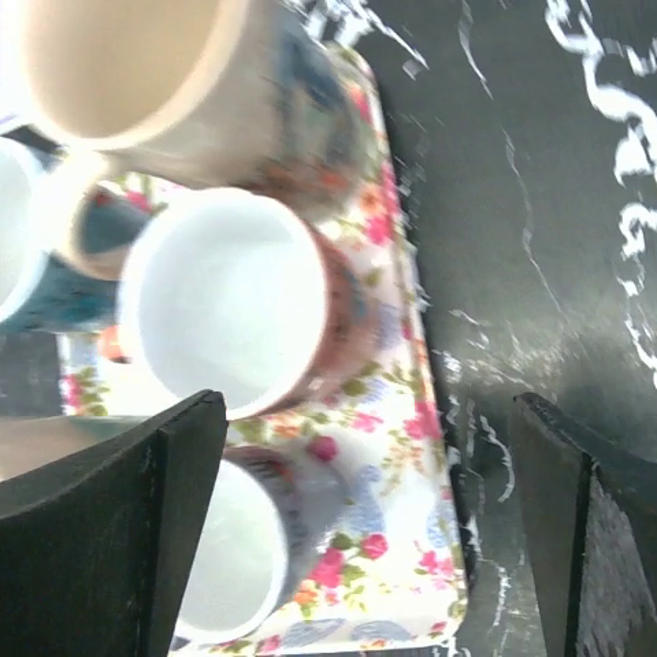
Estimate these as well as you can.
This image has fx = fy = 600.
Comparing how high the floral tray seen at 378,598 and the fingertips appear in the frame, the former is lower.
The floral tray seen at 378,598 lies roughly 0.18 m from the fingertips.
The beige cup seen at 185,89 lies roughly 0.11 m from the fingertips.
